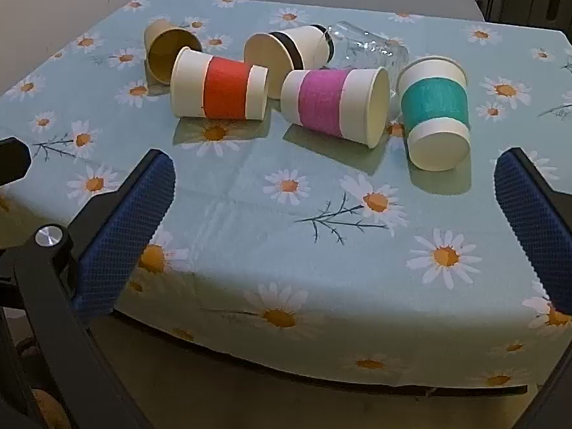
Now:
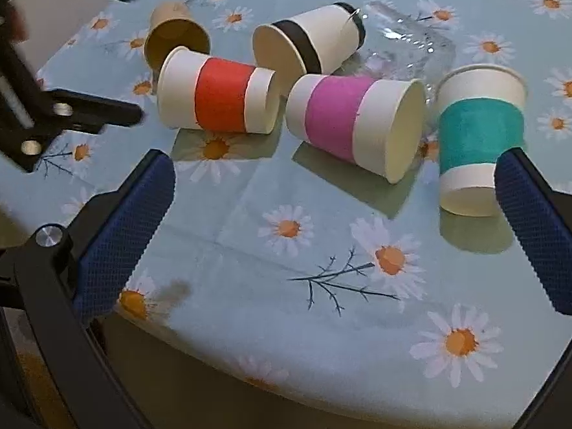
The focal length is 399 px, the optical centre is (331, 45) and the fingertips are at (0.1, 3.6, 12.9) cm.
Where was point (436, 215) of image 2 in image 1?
[407, 171]
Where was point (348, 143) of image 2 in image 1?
[335, 115]
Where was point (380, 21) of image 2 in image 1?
[348, 34]
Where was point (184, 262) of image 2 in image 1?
[199, 216]
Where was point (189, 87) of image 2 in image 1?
[199, 76]
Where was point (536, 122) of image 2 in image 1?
[475, 110]
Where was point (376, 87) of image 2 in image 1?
[354, 73]
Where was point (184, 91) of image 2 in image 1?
[194, 80]
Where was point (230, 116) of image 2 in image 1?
[233, 101]
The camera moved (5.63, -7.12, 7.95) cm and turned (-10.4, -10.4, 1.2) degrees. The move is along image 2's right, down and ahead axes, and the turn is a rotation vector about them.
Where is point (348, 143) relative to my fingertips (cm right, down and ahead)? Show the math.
In image 1: (335, 115)
Lens distortion: small
Without the rotation = (335, 115) rotated by (10.4, 10.4, -1.2) degrees = (409, 41)
Shift in y = 41 − 143 = -102 px
Pixels from centre = 41 − 45 = -4 px
Depth = (focal length × move down − pixels from centre × move ahead) / shift = (399 × (-7.12) − (-4) × 7.95) / (-102) = (-2840.88 − (-31.8)) / (-102) = -2809.08 / (-102) = 27.5 cm
Right of the camera ≈ 1.2 cm
Down from the camera ≈ 7.0 cm
From the fingertips = (right, down, depth) − fingertips = (1.2, 7.0, 27.5) − (0.1, 3.6, 12.9) = (1.1, 3.4, 14.6) cm
Between the fingers? no
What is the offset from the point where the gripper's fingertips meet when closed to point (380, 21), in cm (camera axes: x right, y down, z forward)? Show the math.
In image 1: (348, 34)
Lens distortion: small
Without the rotation = (348, 34) rotated by (10.4, 10.4, -1.2) degrees = (422, -42)
Shift in y = -42 − 21 = -63 px
Pixels from centre = -42 − 45 = -87 px
Depth = (focal length × move down − pixels from centre × move ahead) / shift = (399 × (-7.12) − (-87) × 7.95) / (-63) = (-2840.88 − (-691.65)) / (-63) = -2149.23 / (-63) = 34.1 cm
Right of the camera = (x − centre x) × depth / focal length = (380 − 331) × 34.1 / 399 = 4.2 cm
Down from the camera = (y − centre y) × depth / focal length = (21 − 45) × 34.1 / 399 = -2.1 cm
From the fingertips = (right, down, depth) − fingertips = (4.2, -2.1, 34.1) − (0.1, 3.6, 12.9) = (4.1, -5.7, 21.2) cm
Between the fingers? no
